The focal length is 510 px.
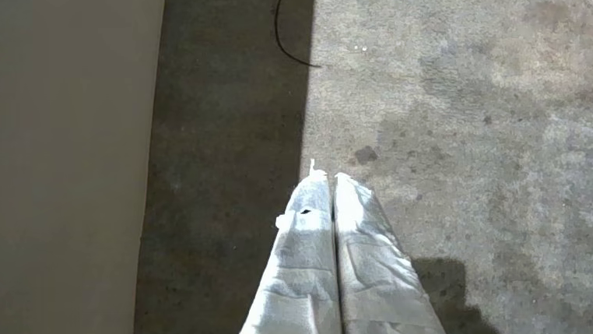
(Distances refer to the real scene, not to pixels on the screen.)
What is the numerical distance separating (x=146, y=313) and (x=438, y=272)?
33.0 cm

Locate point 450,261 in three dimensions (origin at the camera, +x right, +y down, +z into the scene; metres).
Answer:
(0.172, 0.106, 0.562)

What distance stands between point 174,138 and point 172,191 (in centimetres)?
5.8

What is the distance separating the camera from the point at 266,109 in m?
0.560

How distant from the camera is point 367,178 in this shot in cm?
55.8

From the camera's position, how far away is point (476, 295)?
56.2 cm

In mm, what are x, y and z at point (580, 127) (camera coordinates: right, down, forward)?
(313, -43, 572)

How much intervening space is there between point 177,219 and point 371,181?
217 mm

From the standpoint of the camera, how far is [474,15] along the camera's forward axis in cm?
57.2

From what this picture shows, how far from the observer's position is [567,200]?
0.569 m

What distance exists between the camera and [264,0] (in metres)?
0.564

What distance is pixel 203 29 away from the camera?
560mm

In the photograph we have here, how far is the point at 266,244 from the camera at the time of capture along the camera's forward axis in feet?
1.809

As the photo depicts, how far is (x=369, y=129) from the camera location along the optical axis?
0.564m

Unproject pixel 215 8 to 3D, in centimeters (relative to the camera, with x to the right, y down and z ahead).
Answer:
(-8.9, -16.9, 56.1)

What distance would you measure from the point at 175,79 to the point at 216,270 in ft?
0.701

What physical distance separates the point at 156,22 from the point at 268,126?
0.615ft

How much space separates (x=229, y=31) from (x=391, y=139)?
0.212 m
